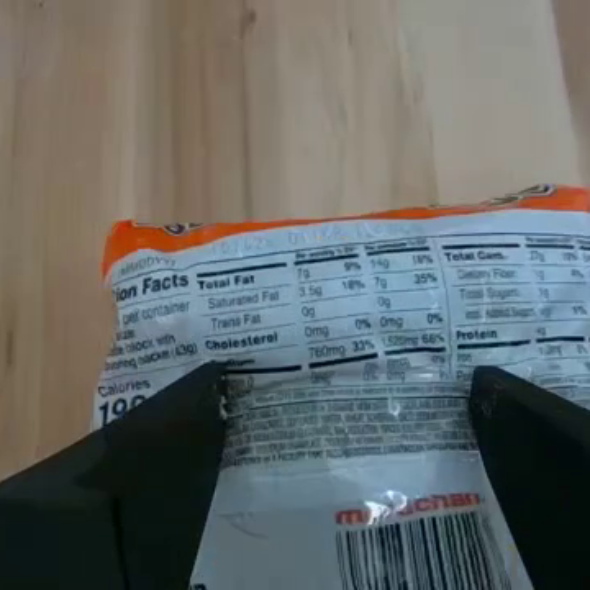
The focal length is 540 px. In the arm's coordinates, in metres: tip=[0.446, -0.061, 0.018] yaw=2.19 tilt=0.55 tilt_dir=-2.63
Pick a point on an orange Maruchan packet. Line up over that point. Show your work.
Orange Maruchan packet: at (363, 328)
Where the gripper would land: (355, 390)
Offset right in the picture ≈ 0.001 m
Offset up in the picture ≈ 0.012 m
Picture right, in the arm's axes = (cos(yaw), sin(yaw)) = (cos(2.19), sin(2.19)) = (-0.580, 0.814)
Picture up, in the arm's axes = (-sin(yaw), cos(yaw)) = (-0.814, -0.580)
Move = offset right * picture right + offset up * picture up = 0.001 * (-0.580, 0.814) + 0.012 * (-0.814, -0.580) = (-0.010, -0.006) m
New position = tip + move = (0.446, -0.061) + (-0.010, -0.006) = (0.436, -0.067) m
Distance to move = sqrt((-0.010)^2 + (-0.006)^2) = 0.012 m
Lined up before the move (within 0.02 m)? 0.012 < 0.02, so yes
